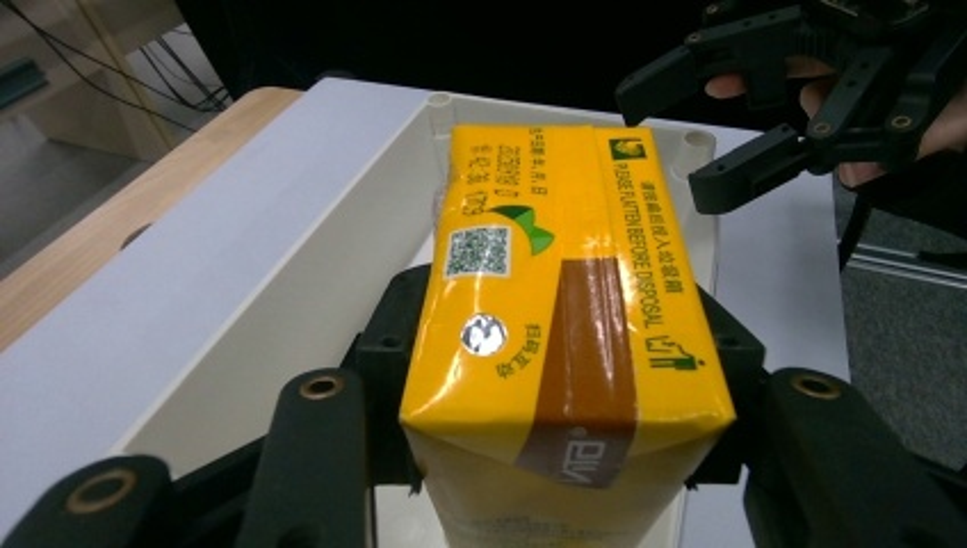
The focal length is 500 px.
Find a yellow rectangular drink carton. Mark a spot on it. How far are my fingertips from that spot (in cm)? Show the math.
Where the fingertips would meet: at (526, 306), depth ≈ 11.4 cm
Yellow rectangular drink carton: at (559, 309), depth ≈ 7.2 cm
Forward = object depth - fingertip depth = 7.2 - 11.4 = -4.2 cm
Right of the fingertips ≈ 0.1 cm
Down from the fingertips ≈ -0.2 cm
Straight-line distance = √(forward² + right² + down²) = √((-4.2)² + 0.1² + (-0.2)²) = 4.2 cm
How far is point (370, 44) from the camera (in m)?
1.067
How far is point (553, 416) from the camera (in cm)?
6.3
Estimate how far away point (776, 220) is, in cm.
35.1
